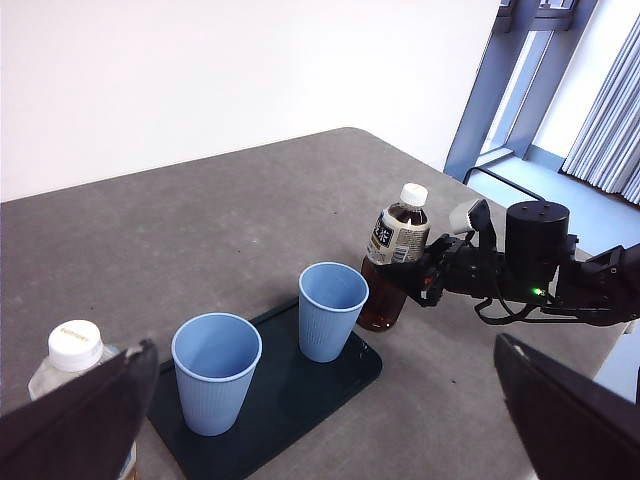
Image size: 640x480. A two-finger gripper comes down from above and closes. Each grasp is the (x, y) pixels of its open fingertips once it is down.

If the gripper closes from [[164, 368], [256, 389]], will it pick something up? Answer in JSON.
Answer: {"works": true}

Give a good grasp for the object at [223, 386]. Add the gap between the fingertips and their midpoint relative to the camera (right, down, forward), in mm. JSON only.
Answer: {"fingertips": [[174, 394], [264, 363]], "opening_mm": 90, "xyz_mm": [-102, 133, 439]}

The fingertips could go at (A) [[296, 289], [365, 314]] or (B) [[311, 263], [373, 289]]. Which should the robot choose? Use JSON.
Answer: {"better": "A", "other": "slips"}

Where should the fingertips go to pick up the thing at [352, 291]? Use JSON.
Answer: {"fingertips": [[293, 292], [365, 311]]}

